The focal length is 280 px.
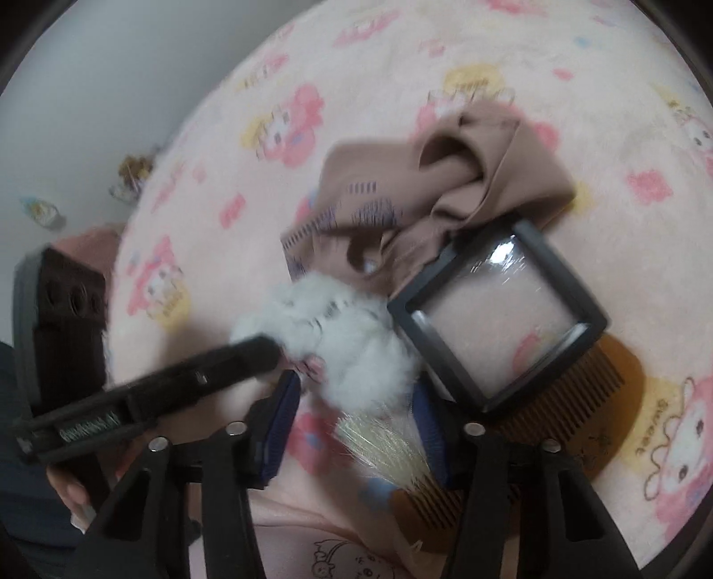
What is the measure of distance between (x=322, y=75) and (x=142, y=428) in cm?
28.1

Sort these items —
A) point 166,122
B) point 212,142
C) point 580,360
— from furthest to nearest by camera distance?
1. point 166,122
2. point 212,142
3. point 580,360

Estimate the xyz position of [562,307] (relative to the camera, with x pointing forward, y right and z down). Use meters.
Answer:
(0.085, 0.082, 0.002)

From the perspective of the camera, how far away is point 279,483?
0.127 meters

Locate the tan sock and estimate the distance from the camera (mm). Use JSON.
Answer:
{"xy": [424, 191], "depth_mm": 91}

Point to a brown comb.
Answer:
(601, 400)

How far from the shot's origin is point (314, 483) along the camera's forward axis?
0.380 ft

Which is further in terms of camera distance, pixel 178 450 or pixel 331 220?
pixel 331 220

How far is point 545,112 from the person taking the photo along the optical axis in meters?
0.092

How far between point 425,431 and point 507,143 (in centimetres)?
10.5

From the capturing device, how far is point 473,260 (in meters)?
0.107

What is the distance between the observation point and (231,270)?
0.619 feet

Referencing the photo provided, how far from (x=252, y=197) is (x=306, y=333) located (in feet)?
0.456

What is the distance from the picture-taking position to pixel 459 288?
110 mm

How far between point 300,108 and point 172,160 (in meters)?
0.326

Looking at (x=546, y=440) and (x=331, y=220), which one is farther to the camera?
(x=331, y=220)

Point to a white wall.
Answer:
(88, 88)

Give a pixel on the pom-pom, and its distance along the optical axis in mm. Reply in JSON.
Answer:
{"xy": [356, 347], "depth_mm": 104}

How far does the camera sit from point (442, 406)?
0.085 metres

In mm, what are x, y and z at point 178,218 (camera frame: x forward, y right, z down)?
(235, -182, -89)

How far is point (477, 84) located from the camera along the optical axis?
11.4 cm
